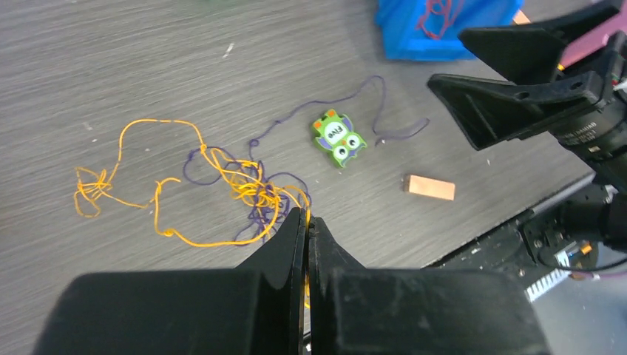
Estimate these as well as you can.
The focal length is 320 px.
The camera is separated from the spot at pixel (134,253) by 363 millimetres.
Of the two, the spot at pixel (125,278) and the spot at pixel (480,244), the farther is the spot at pixel (480,244).
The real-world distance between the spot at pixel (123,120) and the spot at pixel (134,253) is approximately 154 millimetres.
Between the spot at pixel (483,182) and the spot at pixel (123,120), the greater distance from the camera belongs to the spot at pixel (483,182).
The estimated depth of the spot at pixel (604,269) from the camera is 546 millimetres.
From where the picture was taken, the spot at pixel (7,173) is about 335 millimetres away.
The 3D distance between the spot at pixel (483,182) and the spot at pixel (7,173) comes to 615 millimetres.
